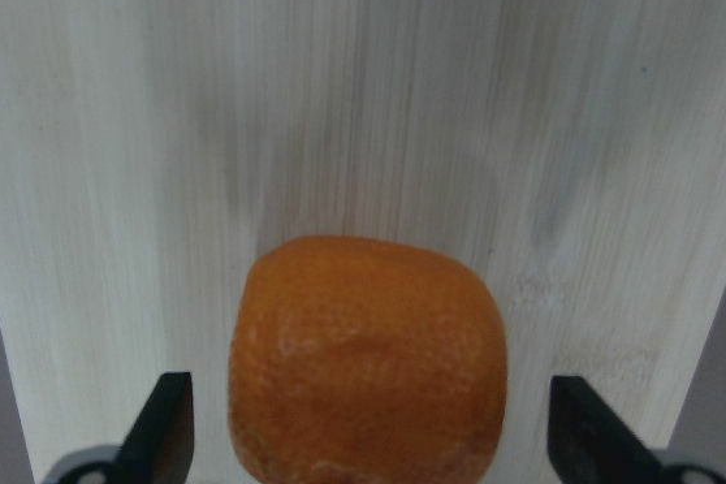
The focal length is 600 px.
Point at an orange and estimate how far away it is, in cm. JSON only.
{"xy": [368, 361], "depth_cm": 13.0}
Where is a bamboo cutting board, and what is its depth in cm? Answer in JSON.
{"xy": [203, 74], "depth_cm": 16.1}
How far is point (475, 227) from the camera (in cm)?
18.3
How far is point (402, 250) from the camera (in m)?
0.17
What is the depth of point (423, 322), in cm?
13.4
